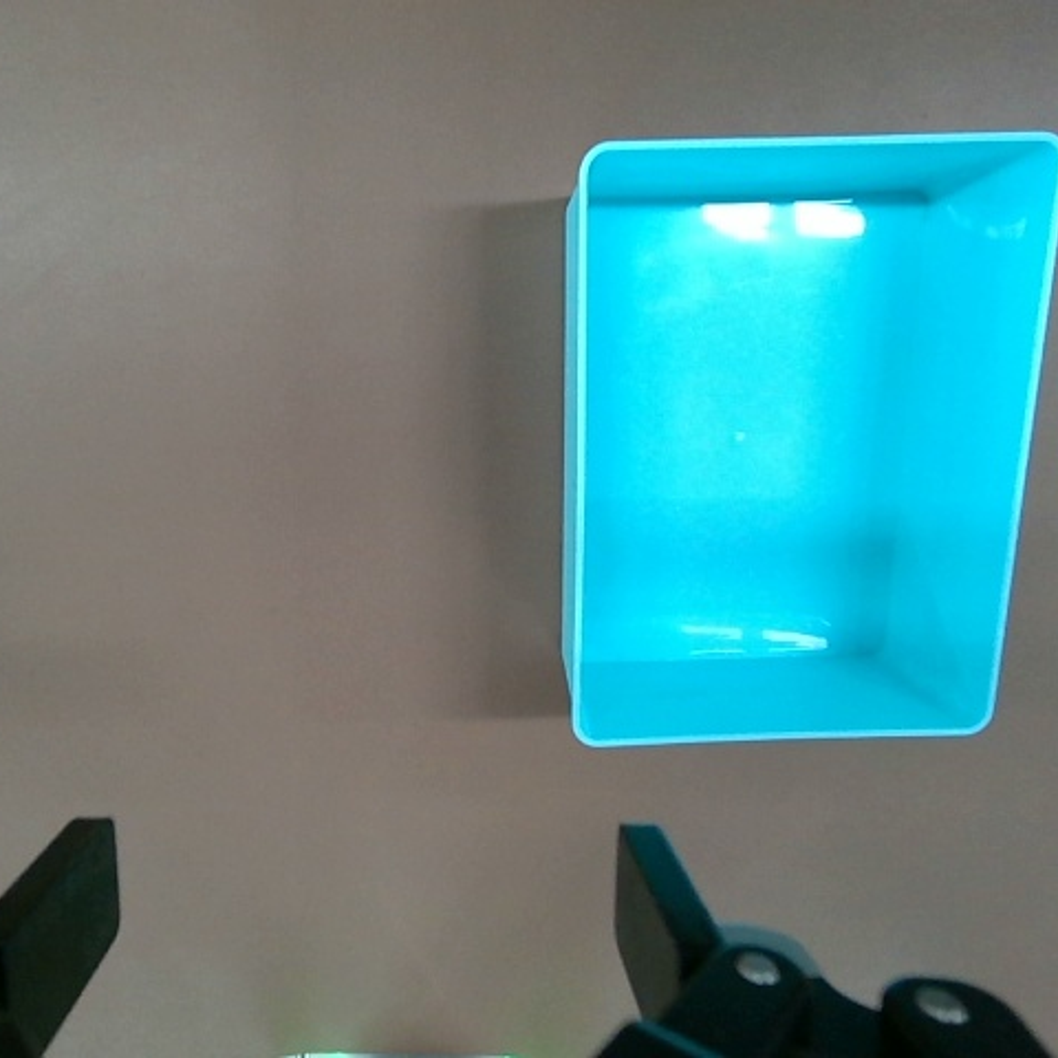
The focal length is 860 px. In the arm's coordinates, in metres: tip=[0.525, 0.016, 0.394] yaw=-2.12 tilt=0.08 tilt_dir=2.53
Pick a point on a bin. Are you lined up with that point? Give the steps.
Bin: pixel (801, 150)
Spot straight below the gripper: (410, 502)
Gap right in the picture ≈ 0.201 m
Gap up in the picture ≈ 0.191 m
Picture right, in the arm's axes = (cos(yaw), sin(yaw)) = (cos(-2.12), sin(-2.12)) = (-0.522, -0.853)
Picture up, in the arm's axes = (-sin(yaw), cos(yaw)) = (0.853, -0.522)
Move = gap right × picture right + gap up × picture up = 0.201 × (-0.522, -0.853) + 0.191 × (0.853, -0.522) = (0.058, -0.271) m
Target = tip + move = (0.525, 0.016) + (0.058, -0.271) = (0.583, -0.255) m
Length of the move = √(0.058² + (-0.271)²) = 0.277 m
Lined up (within 0.02 m)? 0.277 ≥ 0.02, so no
